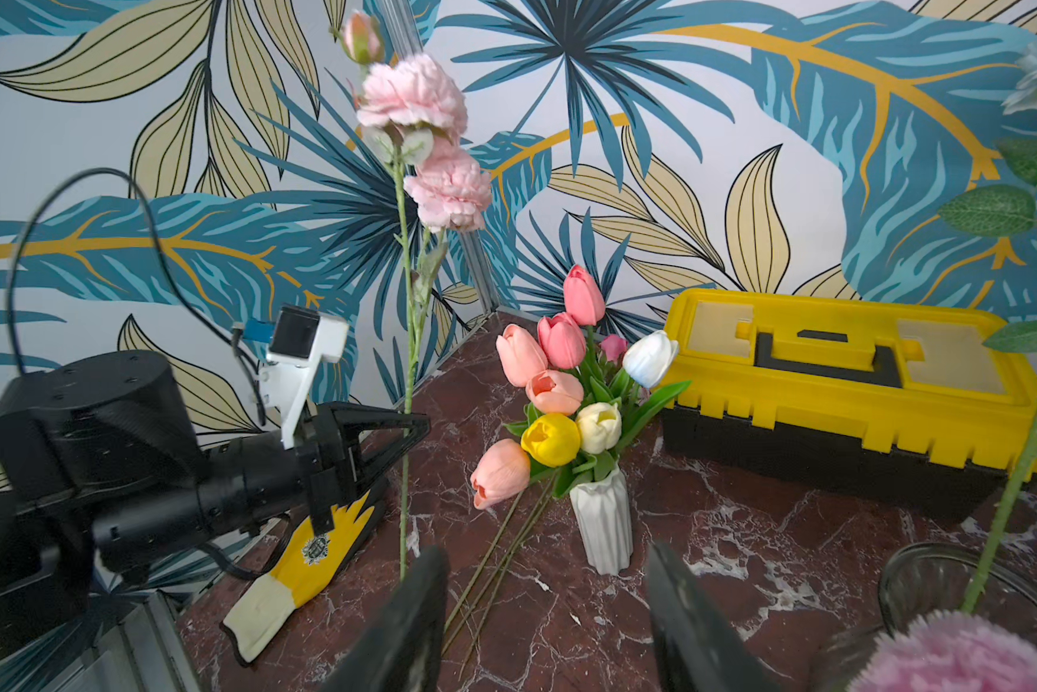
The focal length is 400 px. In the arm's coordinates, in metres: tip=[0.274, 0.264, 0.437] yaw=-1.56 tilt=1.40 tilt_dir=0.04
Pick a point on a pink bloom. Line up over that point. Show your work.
Pink bloom: pixel (957, 655)
Where the gripper would land: below the picture
Error right in the picture: about 0.119 m
Error up in the picture: about 0.000 m
Picture right, in the arm's axes = (cos(yaw), sin(yaw)) = (cos(-1.56), sin(-1.56)) = (0.011, -1.000)
Picture up, in the arm's axes = (-sin(yaw), cos(yaw)) = (1.000, 0.011)
Move = error right * picture right + error up * picture up = 0.119 * (0.011, -1.000) + 0.000 * (1.000, 0.011) = (0.001, -0.119) m
New position = tip + move = (0.274, 0.264) + (0.001, -0.119) = (0.275, 0.145) m
Distance to move = sqrt(0.001^2 + (-0.119)^2) = 0.119 m
Already lined up (within 0.02 m)? 0.119 >= 0.02, so no
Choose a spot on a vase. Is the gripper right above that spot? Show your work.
Vase: pixel (599, 500)
Where the gripper would land: below the picture
Error right in the picture: about 0.004 m
Error up in the picture: about 0.178 m
Picture right, in the arm's axes = (cos(yaw), sin(yaw)) = (cos(-1.56), sin(-1.56)) = (0.011, -1.000)
Picture up, in the arm's axes = (-sin(yaw), cos(yaw)) = (1.000, 0.011)
Move = error right * picture right + error up * picture up = 0.004 * (0.011, -1.000) + 0.178 * (1.000, 0.011) = (0.178, -0.002) m
New position = tip + move = (0.274, 0.264) + (0.178, -0.002) = (0.452, 0.262) m
Distance to move = sqrt(0.178^2 + (-0.002)^2) = 0.178 m
Lined up (within 0.02 m)? 0.178 >= 0.02, so no
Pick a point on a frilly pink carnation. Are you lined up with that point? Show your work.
Frilly pink carnation: pixel (410, 94)
Where the gripper would land: below the picture
Error right in the picture: about -0.073 m
Error up in the picture: about 0.233 m
Picture right, in the arm's axes = (cos(yaw), sin(yaw)) = (cos(-1.56), sin(-1.56)) = (0.011, -1.000)
Picture up, in the arm's axes = (-sin(yaw), cos(yaw)) = (1.000, 0.011)
Move = error right * picture right + error up * picture up = -0.073 * (0.011, -1.000) + 0.233 * (1.000, 0.011) = (0.232, 0.076) m
New position = tip + move = (0.274, 0.264) + (0.232, 0.076) = (0.506, 0.340) m
Distance to move = sqrt(0.232^2 + 0.076^2) = 0.244 m
Lined up (within 0.02 m)? 0.244 >= 0.02, so no
